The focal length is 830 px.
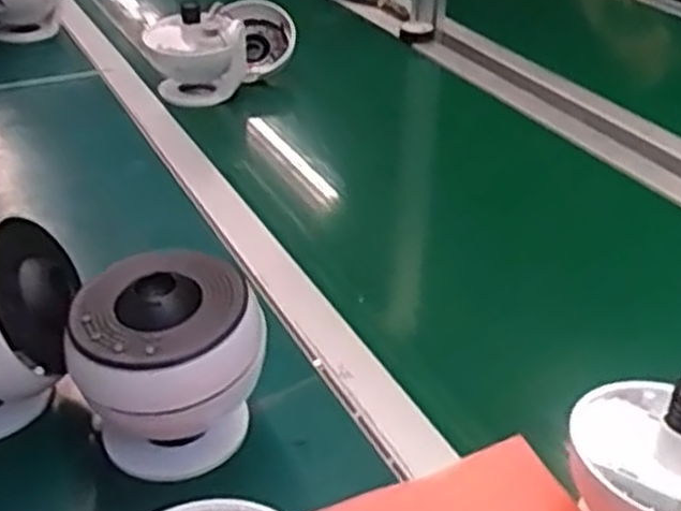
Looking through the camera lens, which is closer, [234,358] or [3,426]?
[234,358]

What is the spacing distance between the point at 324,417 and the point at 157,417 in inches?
5.26

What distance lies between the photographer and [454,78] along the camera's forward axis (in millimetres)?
1233

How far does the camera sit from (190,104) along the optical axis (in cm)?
105.3

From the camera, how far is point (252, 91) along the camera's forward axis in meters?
1.08

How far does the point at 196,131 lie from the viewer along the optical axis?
100.5cm

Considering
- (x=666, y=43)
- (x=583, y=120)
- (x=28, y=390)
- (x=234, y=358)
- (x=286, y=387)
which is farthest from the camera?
(x=666, y=43)

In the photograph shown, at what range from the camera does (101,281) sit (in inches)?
20.49

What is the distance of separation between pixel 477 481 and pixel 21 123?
2.280 ft

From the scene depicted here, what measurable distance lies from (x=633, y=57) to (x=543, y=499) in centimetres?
174.3

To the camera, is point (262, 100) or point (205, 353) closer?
point (205, 353)

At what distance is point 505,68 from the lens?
1.17 meters

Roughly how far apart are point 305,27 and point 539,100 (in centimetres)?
49.2

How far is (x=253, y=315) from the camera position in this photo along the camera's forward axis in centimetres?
51.6

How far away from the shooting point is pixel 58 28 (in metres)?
1.22

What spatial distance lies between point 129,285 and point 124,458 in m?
0.11

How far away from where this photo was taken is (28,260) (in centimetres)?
54.2

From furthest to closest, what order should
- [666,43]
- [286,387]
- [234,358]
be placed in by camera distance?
[666,43] > [286,387] > [234,358]

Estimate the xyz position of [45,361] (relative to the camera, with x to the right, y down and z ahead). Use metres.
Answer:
(-0.182, 0.065, 0.533)

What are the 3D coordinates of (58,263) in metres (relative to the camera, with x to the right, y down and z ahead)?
(-0.187, 0.005, 0.569)

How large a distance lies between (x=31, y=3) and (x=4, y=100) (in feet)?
0.70

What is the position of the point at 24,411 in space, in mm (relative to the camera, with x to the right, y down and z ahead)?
(-210, 103, 577)

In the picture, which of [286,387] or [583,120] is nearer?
[286,387]
